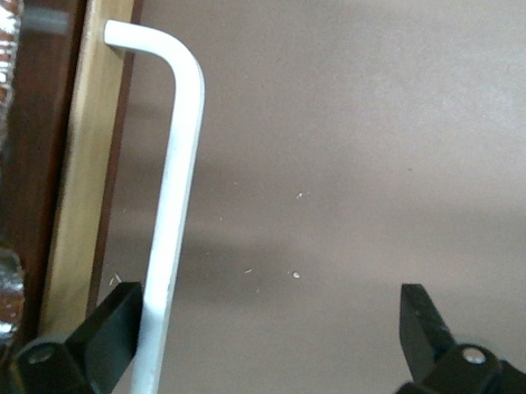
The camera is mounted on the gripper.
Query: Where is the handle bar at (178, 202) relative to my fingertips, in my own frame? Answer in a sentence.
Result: Head 0.026 meters to the left, 0.050 meters up and 0.032 meters back.
